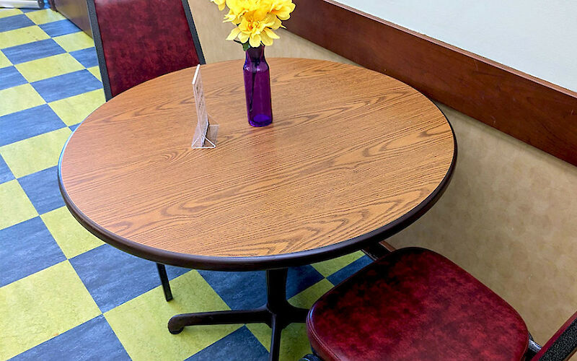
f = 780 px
the wood grain table top end-to-end length = 0.9 m.
the wood grain table top distance to camera = 1.8 m.
